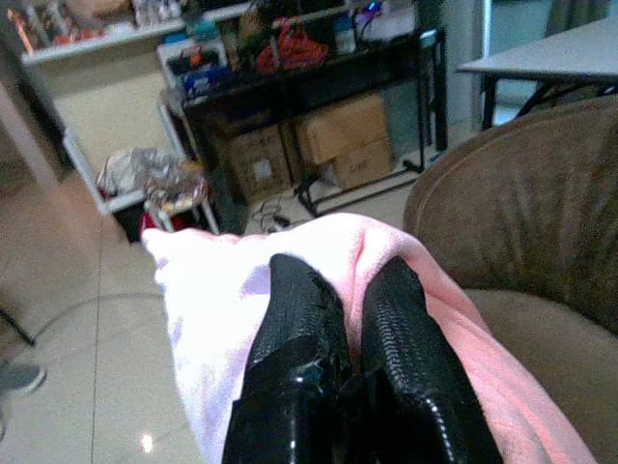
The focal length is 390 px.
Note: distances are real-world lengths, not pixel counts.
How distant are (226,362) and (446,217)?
0.737m

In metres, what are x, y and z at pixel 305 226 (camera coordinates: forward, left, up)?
(0.109, 0.001, 0.001)

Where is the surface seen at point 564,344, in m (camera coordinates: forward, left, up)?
(0.650, -0.424, -0.193)

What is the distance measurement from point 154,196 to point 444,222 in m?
1.457

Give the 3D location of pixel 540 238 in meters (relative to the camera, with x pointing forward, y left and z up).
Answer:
(0.718, -0.425, -0.018)

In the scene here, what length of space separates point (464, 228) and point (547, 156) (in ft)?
0.629

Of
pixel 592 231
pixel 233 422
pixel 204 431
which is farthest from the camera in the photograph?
pixel 592 231

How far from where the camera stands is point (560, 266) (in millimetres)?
711

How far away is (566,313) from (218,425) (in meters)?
0.794

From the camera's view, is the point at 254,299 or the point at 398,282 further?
the point at 254,299

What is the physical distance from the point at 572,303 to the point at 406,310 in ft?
2.668

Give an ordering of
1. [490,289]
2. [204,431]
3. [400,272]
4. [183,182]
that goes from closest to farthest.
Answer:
[400,272] → [204,431] → [490,289] → [183,182]

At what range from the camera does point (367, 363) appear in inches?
2.66

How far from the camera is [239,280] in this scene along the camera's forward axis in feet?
0.392

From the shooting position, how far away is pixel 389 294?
76 mm

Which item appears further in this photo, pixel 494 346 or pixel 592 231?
pixel 592 231

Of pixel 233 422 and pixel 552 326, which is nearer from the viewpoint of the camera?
pixel 233 422

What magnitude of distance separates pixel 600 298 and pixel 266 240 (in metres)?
0.750

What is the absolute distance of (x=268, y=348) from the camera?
0.217 ft

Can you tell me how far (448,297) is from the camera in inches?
4.89

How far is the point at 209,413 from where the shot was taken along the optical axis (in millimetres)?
106

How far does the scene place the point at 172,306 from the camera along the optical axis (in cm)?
15.4

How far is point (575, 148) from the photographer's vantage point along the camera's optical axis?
2.196 ft
